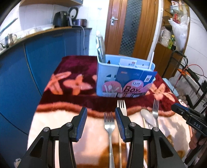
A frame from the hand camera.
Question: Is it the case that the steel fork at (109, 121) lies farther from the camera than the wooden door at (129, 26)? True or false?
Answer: False

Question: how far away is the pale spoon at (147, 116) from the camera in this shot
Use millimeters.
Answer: Approximately 183 millimeters

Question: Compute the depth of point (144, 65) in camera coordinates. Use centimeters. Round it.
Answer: Approximately 24 centimeters

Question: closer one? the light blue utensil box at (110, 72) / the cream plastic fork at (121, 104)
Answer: The light blue utensil box

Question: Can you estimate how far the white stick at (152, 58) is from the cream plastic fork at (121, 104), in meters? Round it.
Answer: Approximately 0.19 meters

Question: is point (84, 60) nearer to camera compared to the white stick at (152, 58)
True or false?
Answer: False

